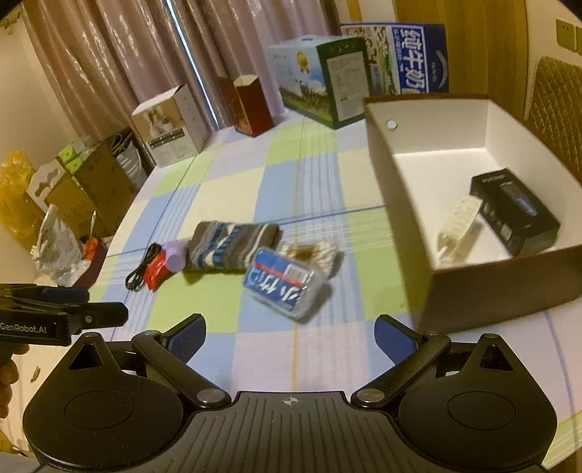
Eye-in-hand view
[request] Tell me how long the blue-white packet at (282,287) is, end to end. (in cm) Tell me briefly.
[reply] Estimated 8.6 centimeters.
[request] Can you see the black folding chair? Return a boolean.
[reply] False
